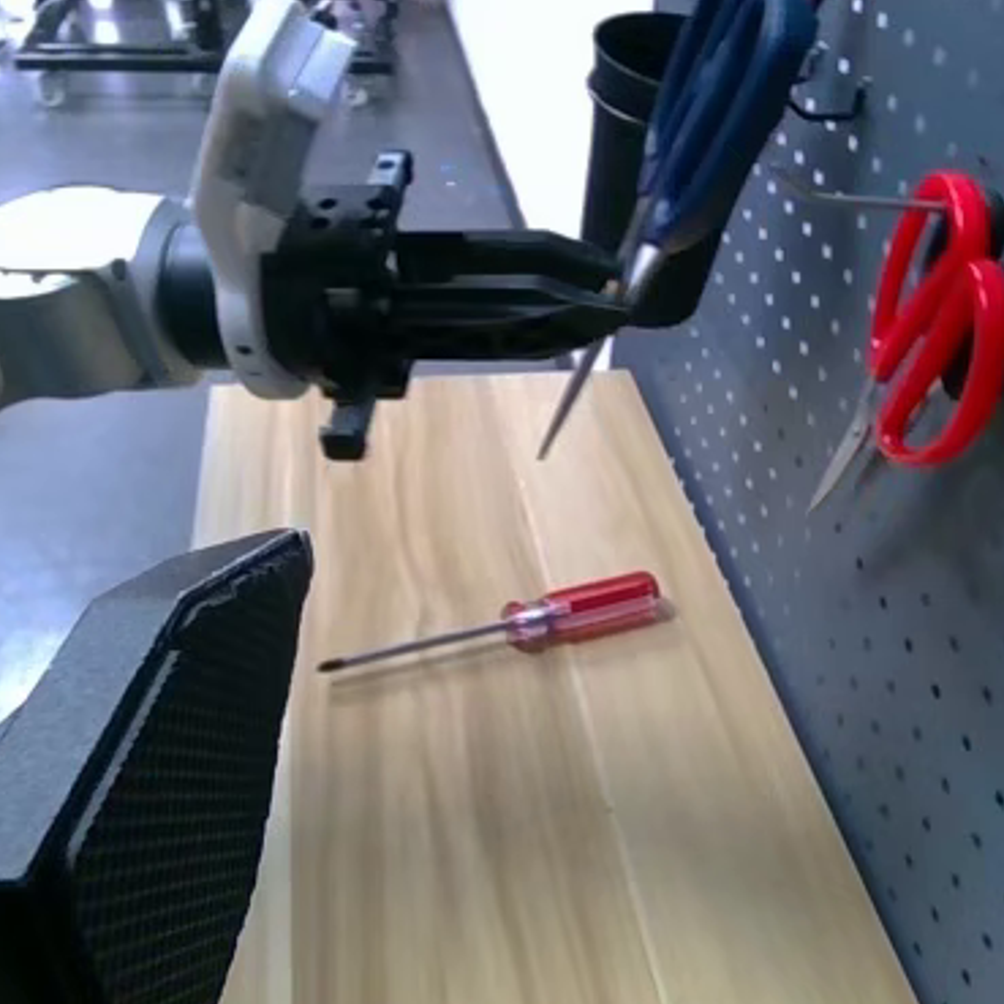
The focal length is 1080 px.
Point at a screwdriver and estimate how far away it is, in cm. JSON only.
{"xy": [608, 605], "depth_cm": 56.0}
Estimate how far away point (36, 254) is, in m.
0.34
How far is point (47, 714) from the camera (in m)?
0.07
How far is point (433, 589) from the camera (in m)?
0.57
